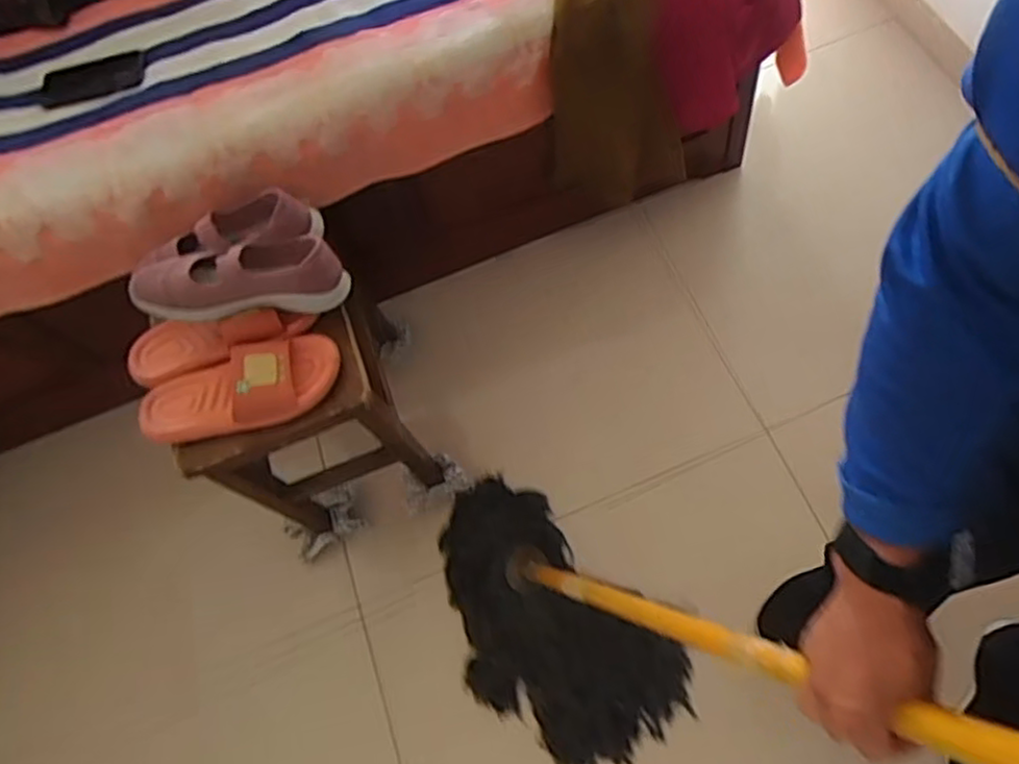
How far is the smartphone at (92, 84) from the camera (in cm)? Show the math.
Opposite edges: (38, 95), (146, 66)
Actual span parallel to the image plane: about 17.7 cm
Span in pixels = sqrt((146 - 38)^2 + (95 - 66)^2) = 112 px
Focal length: about 710 px
Distance = focal length * actual span / span in pixels = 710 * 17.7 / 112 = 112.2 cm
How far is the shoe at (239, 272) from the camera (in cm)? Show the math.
Opposite edges: (128, 289), (351, 278)
Actual span parallel to the image plane: about 29.0 cm
Span in pixels = sqrt((351 - 128)^2 + (289 - 278)^2) = 223 px
Distance = focal length * actual span / span in pixels = 710 * 29.0 / 223 = 92.3 cm
